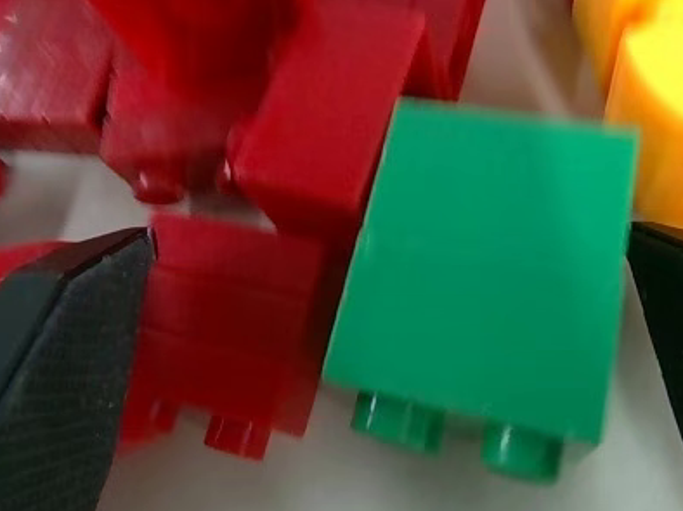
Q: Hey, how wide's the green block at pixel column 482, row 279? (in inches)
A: ~1.2 in
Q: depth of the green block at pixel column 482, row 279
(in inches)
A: ~3.2 in
